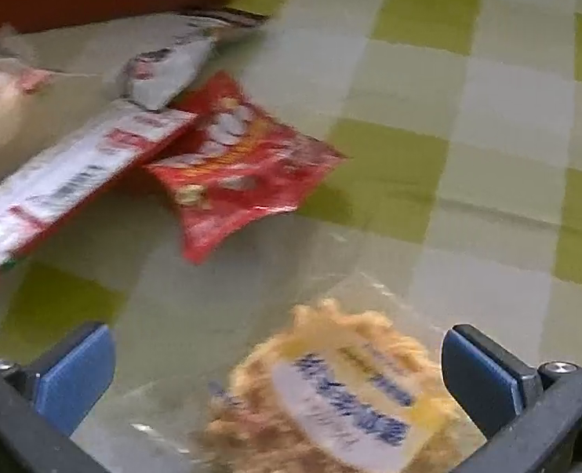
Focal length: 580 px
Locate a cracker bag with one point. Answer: x=336, y=412
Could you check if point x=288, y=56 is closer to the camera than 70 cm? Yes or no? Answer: Yes
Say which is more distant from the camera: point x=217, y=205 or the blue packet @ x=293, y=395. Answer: No blue packet in this image
